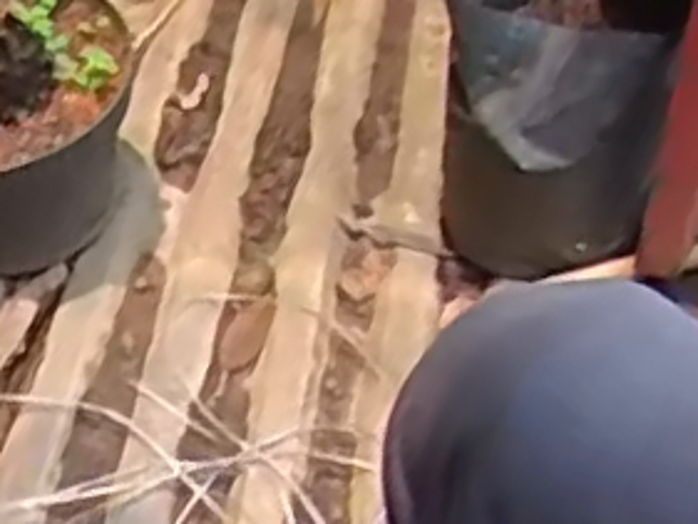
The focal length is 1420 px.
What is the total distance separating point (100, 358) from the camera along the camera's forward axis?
102.5 centimetres

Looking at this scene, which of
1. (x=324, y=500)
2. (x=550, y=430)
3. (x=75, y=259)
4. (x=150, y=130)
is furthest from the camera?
(x=150, y=130)

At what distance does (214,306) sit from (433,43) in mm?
362

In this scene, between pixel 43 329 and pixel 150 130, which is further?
pixel 150 130

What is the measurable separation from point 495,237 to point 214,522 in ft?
0.93

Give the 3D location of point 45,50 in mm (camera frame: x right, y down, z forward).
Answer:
(-218, -152, 1029)

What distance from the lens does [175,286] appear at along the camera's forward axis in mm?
1076

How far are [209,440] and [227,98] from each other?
0.36m

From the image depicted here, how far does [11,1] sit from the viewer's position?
3.445 feet

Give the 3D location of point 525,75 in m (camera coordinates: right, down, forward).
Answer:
(0.120, -0.127, 0.963)

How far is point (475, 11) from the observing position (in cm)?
96.3

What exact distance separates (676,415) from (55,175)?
0.74 metres

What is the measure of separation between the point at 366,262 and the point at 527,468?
688 mm

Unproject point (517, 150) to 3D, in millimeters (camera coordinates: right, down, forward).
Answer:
(117, -77, 977)

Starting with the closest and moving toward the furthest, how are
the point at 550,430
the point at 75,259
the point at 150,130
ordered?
1. the point at 550,430
2. the point at 75,259
3. the point at 150,130

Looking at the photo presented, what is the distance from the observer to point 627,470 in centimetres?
41.8

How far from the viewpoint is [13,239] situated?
106.7 cm

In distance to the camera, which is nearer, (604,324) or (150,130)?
(604,324)

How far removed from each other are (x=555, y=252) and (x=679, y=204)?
0.10 metres

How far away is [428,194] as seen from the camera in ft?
3.73

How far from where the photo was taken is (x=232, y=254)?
43.25 inches

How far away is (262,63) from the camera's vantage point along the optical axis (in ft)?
4.14
